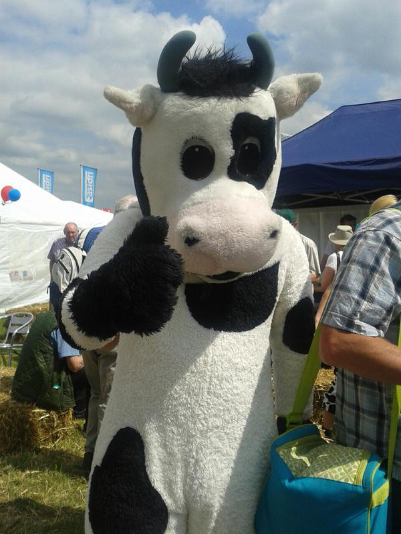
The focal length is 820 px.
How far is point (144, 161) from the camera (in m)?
2.918
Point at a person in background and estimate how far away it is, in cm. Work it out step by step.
Pixel: (100, 359)
Opposite edges: (88, 475), (120, 199)
Size in the image = √((120 − 88)² + (475 − 199)²) = 278 px
True size ≈ 162.3 cm
Distance from the camera = focal length × true size / size in the image = 820 × 162.3 / 278 = 478.7 cm
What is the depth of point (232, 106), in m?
2.826
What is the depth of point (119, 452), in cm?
279.8
